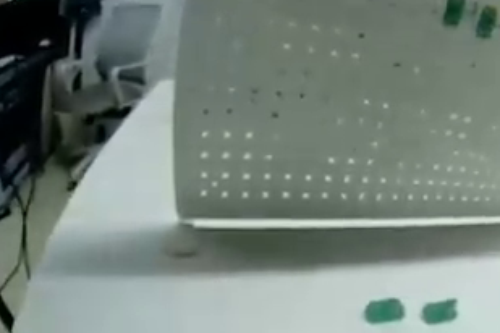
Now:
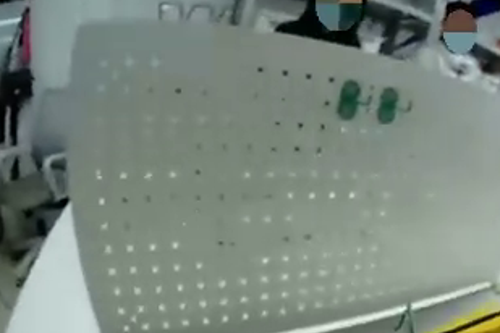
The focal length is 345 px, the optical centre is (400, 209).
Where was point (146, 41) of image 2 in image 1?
out of view
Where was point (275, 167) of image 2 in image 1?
[379, 57]
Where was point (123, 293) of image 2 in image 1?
[210, 157]
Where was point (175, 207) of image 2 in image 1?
[280, 79]
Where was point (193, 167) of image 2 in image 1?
[304, 45]
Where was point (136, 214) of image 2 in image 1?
[240, 81]
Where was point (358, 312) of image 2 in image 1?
[427, 214]
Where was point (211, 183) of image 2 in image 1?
[318, 62]
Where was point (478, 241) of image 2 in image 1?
out of view
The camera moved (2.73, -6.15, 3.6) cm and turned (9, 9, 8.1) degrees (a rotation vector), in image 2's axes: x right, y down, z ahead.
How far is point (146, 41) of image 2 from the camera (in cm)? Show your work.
Match in image 1: out of view, so can't triangulate
Estimated depth ~ 21.2 cm
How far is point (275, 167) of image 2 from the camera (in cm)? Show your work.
Match in image 1: (379, 57)
Lens distortion: too large to triangulate
Estimated depth ~ 33.9 cm
